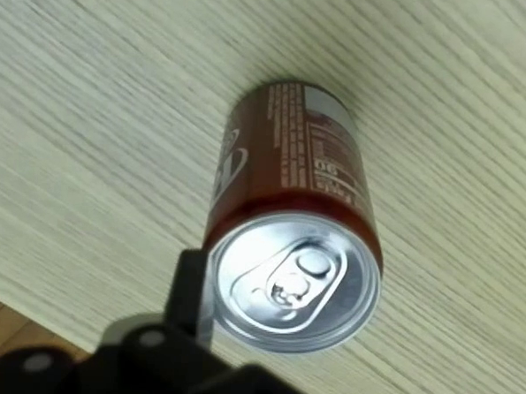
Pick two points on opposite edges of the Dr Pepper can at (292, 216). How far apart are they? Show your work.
Actual span: about 5.0 cm
Opposite edges: (209, 216), (372, 216)
Span in pixels = 372 - 209 = 163 px
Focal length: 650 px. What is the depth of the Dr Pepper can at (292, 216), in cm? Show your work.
Distance from the camera = focal length * actual span / span in pixels = 650 * 5.0 / 163 = 19.9 cm
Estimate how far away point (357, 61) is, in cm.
26.4
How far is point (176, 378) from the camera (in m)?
0.100
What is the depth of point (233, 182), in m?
0.205
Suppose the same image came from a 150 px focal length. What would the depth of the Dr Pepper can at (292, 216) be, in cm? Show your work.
Distance from the camera = focal length * actual span / span in pixels = 150 * 5.0 / 163 = 4.6 cm
